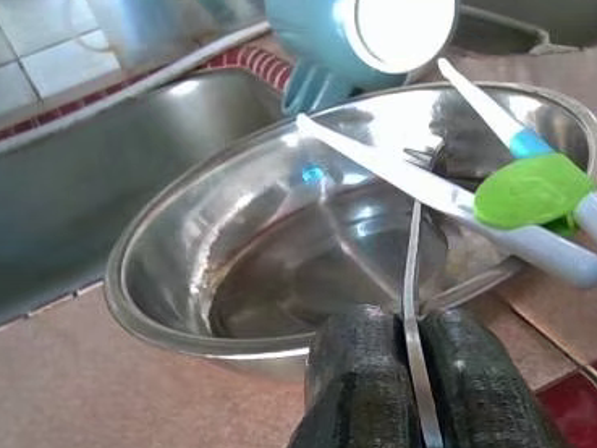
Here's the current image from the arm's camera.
Q1. How far is the spot at pixel column 42, row 324 away from the spot at pixel column 576, row 421? In cm, please. No need to be exact.
A1. I get 19 centimeters.

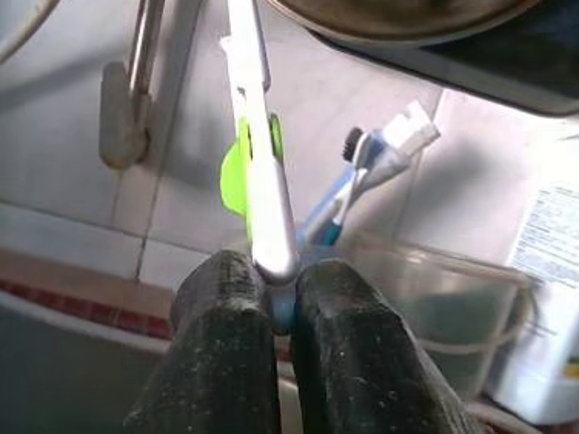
Q2. How far is the spot at pixel column 131, row 123 away from the toothbrush @ column 253, row 116? In cm, please. No need to be exact.
A2. I get 29 centimeters.

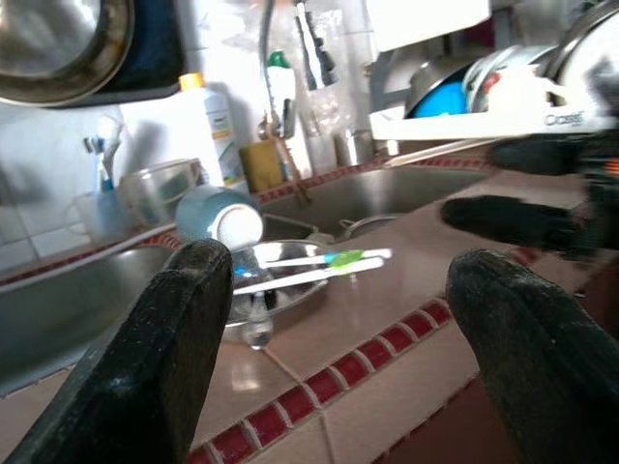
Q3. How far is the bowl @ column 280, row 293 away from the spot at pixel column 16, row 156? In cm, please. No need to be exact.
A3. I get 51 centimeters.

